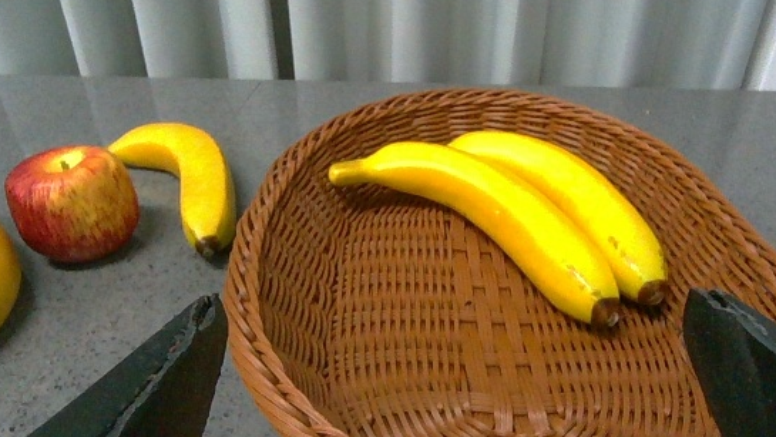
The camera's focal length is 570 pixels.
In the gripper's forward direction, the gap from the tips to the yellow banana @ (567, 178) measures 23.4cm.
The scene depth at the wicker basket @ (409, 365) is 27.2cm.
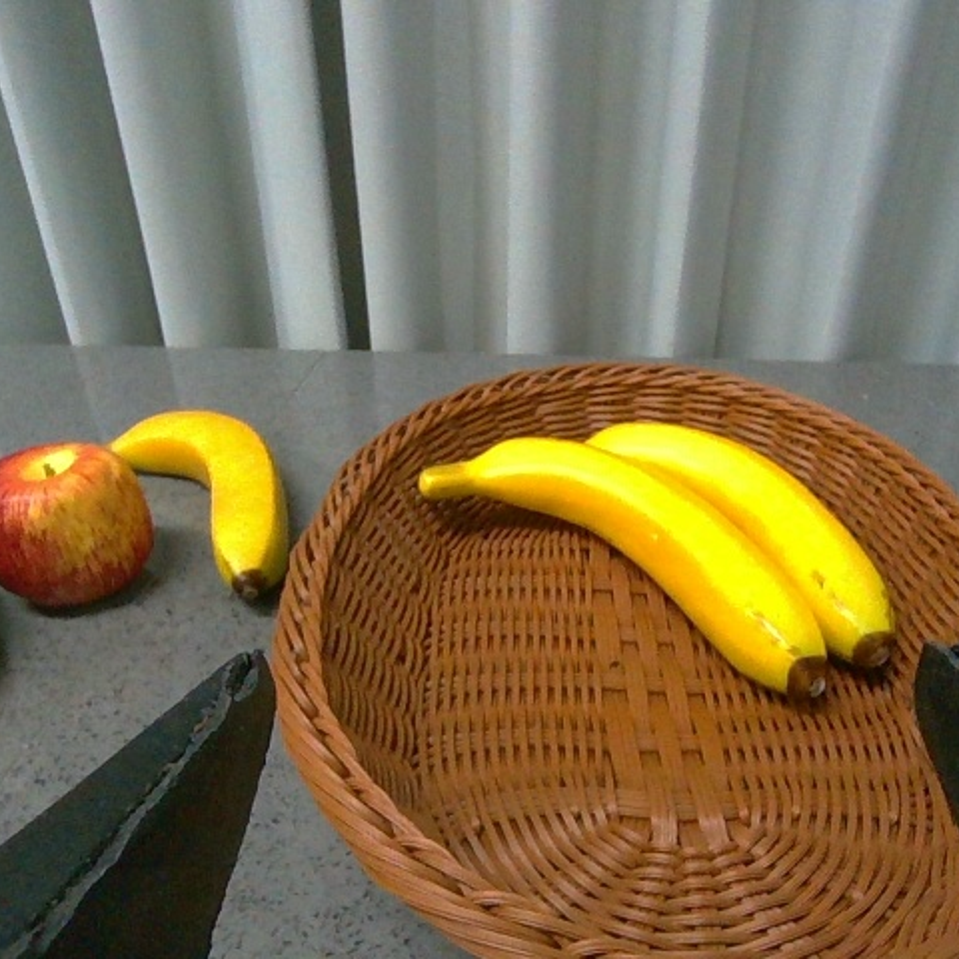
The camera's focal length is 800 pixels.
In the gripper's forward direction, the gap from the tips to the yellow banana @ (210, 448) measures 30.1cm.
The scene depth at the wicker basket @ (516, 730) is 28.1cm.
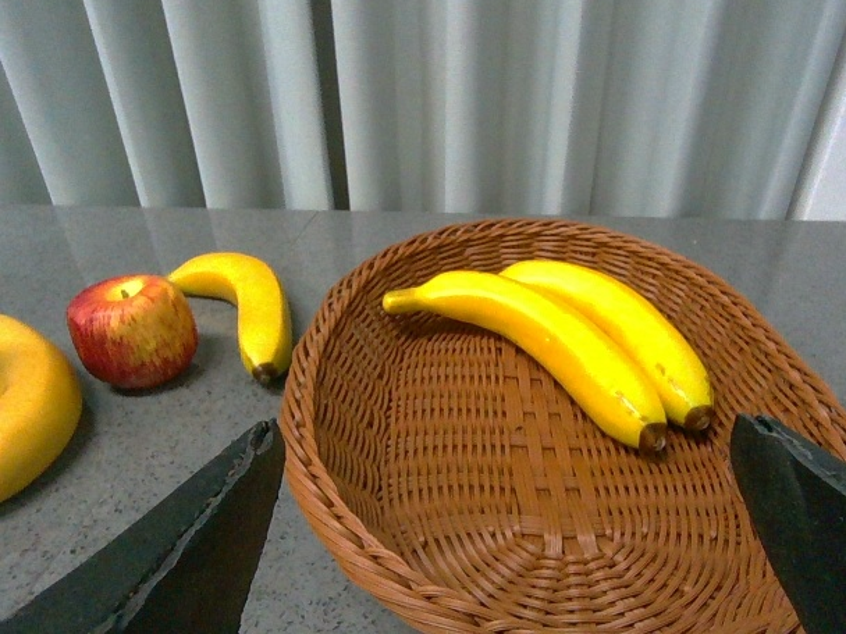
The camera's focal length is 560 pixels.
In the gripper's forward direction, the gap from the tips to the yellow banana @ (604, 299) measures 24.2cm.
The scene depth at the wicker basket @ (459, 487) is 27.3cm.
